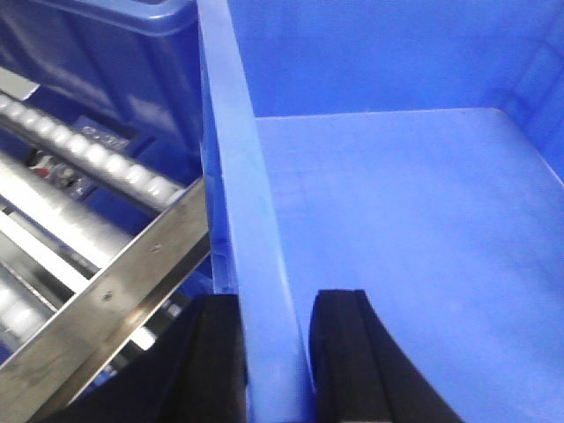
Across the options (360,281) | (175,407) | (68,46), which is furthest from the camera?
(68,46)

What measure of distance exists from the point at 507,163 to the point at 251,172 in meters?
0.320

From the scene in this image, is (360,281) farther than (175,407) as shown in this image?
Yes

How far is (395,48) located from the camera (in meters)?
0.356

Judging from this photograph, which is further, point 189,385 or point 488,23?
point 488,23

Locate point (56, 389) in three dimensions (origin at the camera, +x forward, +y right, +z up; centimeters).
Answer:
(33.5, -16.4, -15.1)

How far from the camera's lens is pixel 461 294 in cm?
31.3

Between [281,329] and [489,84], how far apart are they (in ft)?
1.254

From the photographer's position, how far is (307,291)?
303mm

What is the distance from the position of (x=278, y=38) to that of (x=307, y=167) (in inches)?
4.20

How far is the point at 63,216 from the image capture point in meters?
0.411

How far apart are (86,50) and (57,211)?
15.7 cm

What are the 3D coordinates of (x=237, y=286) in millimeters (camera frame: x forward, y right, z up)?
(125, -10, -27)

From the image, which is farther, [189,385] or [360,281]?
[360,281]

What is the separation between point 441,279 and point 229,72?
0.734 ft

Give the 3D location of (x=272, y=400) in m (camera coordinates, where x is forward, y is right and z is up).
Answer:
(0.097, 0.000, -0.046)

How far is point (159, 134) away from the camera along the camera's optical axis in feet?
1.640

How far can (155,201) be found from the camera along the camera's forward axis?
45.2 centimetres

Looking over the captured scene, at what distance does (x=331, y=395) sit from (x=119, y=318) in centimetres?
33.6

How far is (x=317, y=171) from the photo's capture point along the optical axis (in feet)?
1.205

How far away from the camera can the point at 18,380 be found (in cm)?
30.6

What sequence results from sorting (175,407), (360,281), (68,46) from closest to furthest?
(175,407)
(360,281)
(68,46)

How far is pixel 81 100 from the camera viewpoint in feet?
1.777
